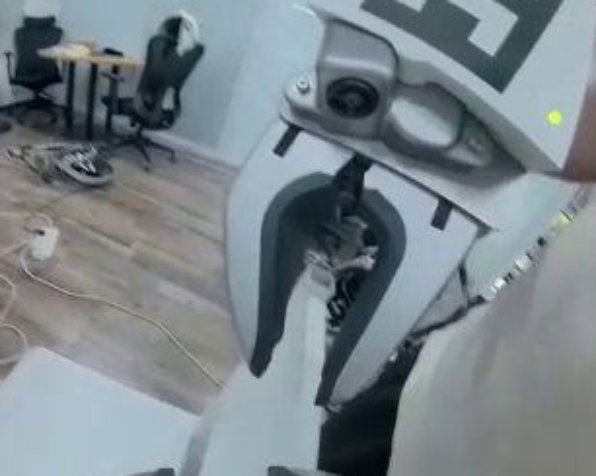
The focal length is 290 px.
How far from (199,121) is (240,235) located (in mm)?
3008

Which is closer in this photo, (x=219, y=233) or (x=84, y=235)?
(x=84, y=235)

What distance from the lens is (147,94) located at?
1.904m

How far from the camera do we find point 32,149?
65.95 inches

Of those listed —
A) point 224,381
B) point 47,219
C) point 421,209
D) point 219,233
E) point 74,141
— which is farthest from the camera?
point 74,141

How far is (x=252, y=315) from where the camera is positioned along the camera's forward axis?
0.120m

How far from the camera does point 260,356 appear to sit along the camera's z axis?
121mm

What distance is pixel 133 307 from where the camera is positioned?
3.584 feet

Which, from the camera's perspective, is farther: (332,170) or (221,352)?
(221,352)

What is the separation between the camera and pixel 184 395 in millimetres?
886

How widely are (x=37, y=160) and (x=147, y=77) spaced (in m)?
0.933

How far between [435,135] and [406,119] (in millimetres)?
13

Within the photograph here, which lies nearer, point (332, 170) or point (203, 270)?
point (332, 170)

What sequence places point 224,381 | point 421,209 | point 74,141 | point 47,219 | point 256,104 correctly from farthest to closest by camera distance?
point 256,104
point 74,141
point 47,219
point 224,381
point 421,209

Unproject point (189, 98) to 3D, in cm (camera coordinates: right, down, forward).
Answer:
(-93.8, -136.1, 268.1)

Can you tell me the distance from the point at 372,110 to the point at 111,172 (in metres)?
2.131

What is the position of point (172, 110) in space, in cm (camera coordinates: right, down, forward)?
(-89.1, -101.9, 213.9)

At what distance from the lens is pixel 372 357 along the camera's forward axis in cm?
11.3

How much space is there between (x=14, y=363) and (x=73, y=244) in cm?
71.6

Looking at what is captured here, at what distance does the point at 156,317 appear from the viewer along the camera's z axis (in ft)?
3.645

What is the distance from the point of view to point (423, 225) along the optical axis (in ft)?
0.398

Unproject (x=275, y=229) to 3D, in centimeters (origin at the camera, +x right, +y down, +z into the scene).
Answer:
(-0.9, -0.4, 12.4)

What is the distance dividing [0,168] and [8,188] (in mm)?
341
